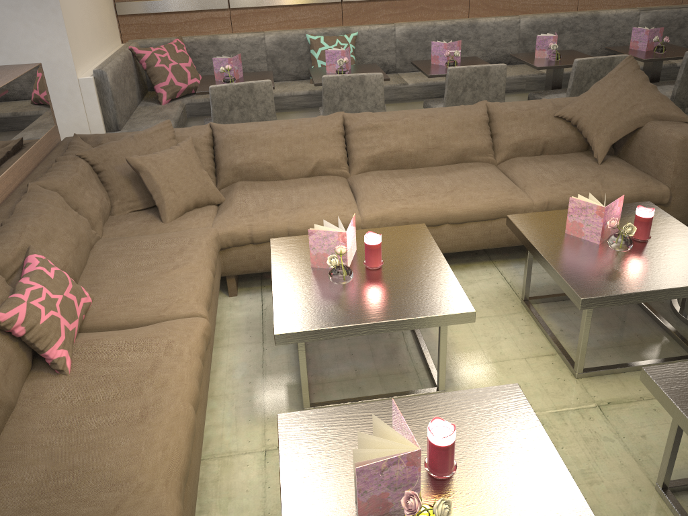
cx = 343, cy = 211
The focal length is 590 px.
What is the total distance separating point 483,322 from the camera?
8.38 feet

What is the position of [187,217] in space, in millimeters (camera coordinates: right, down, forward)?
(-715, 28, 2708)

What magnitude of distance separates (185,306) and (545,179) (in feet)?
5.97

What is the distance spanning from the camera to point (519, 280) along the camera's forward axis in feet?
9.33

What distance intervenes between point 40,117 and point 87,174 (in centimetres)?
55

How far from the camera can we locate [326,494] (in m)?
1.33

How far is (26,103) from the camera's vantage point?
281 cm

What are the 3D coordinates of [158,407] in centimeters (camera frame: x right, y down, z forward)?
(-51, 54, 162)

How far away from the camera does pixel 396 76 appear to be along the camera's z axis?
483cm

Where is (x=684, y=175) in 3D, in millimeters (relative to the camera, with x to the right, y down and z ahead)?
(1618, -172, 2825)

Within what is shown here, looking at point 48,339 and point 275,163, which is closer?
point 48,339

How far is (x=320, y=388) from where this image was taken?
7.32 ft

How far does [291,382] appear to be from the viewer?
2266 mm

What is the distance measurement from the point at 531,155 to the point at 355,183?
982 millimetres

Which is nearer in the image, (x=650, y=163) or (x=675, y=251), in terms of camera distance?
(x=675, y=251)

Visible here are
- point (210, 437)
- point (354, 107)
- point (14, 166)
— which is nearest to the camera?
point (210, 437)

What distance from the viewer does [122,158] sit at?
9.13ft

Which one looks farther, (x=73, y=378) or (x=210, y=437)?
(x=210, y=437)

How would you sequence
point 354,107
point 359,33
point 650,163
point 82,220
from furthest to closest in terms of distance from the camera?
point 359,33, point 354,107, point 650,163, point 82,220

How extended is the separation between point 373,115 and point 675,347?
175 cm

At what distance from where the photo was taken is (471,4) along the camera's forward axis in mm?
4975

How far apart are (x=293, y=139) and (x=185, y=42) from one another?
211cm

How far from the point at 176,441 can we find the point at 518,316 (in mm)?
1594
